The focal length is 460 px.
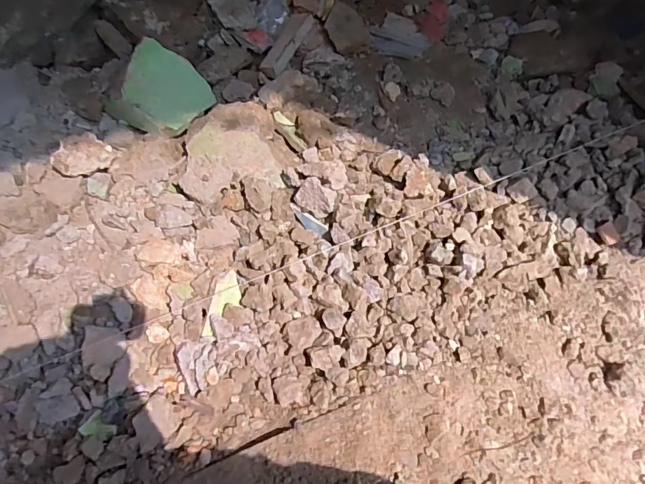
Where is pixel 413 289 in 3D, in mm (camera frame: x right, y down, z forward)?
(123, 64, 628)

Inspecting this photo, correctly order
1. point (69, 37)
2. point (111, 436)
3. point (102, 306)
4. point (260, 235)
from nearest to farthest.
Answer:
point (111, 436)
point (102, 306)
point (260, 235)
point (69, 37)

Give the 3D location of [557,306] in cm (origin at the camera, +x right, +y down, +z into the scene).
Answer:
(31.4, 8.7, 61.9)

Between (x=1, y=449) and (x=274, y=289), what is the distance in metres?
0.354

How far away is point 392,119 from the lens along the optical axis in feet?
2.496

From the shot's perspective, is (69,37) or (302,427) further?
(69,37)

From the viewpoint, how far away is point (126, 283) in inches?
23.79

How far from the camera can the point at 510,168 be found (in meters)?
0.710

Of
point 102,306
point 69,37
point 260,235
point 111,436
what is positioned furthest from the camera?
point 69,37

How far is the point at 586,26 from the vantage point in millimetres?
874

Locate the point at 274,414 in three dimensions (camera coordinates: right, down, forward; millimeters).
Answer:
(-59, 213, 572)

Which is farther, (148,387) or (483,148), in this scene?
(483,148)

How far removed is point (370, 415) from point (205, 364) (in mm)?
209

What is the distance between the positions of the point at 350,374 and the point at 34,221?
0.466 m

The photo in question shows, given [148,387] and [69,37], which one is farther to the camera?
[69,37]

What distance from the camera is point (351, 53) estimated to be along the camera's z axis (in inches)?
32.28

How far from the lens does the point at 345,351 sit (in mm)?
581

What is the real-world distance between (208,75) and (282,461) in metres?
0.591

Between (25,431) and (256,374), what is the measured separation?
0.266 m

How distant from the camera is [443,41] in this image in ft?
2.700

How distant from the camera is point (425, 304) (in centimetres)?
62.2

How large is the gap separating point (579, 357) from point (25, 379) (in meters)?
0.671

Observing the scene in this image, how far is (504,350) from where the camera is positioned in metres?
0.584
